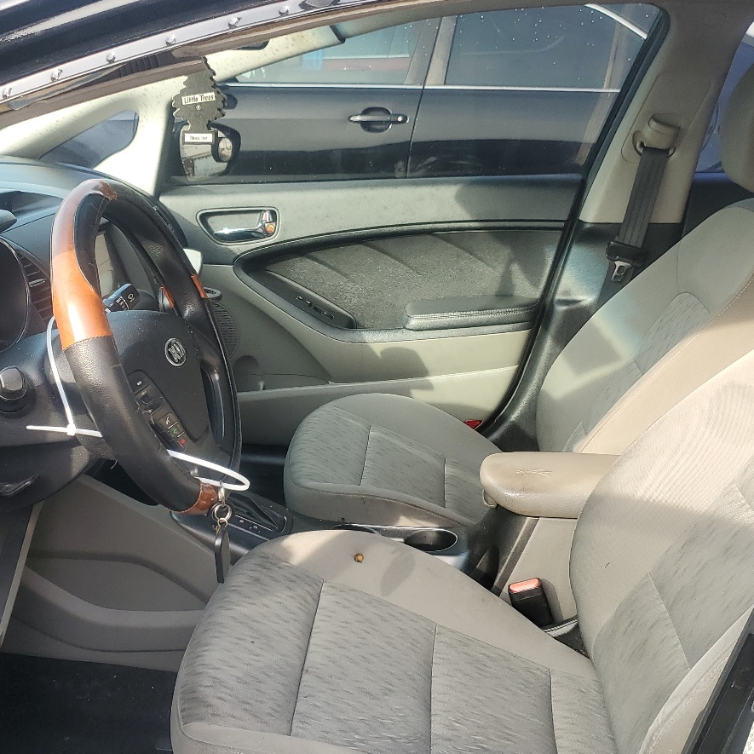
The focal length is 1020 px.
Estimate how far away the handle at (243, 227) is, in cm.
210.8
